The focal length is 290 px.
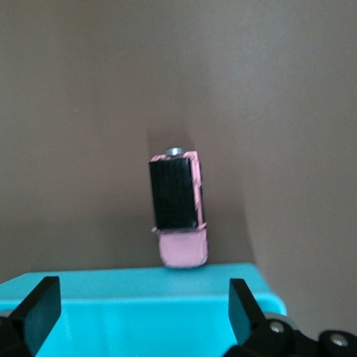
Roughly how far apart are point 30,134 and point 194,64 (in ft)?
0.697

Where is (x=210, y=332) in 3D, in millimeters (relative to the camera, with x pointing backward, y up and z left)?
(-322, -172, -36)

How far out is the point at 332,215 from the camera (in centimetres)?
30.4

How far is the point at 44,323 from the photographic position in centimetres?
12.8

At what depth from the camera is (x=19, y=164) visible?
34.9 centimetres

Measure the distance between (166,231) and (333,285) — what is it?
18.7 centimetres

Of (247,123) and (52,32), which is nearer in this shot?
(247,123)

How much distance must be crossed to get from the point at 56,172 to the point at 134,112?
0.394ft

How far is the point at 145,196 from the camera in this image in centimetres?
32.9

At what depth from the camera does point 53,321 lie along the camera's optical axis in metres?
0.138

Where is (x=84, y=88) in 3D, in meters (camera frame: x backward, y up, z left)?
(-0.330, 0.105, 0.110)

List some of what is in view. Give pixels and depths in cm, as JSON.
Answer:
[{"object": "jeep", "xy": [179, 205], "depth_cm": 27.9}]

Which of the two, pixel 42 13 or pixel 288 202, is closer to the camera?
pixel 288 202

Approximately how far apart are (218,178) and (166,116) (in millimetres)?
89

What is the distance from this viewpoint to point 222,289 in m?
0.243

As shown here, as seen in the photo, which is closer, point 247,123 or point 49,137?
point 247,123

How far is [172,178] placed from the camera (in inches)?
10.94

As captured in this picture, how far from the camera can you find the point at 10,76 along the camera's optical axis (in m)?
0.341
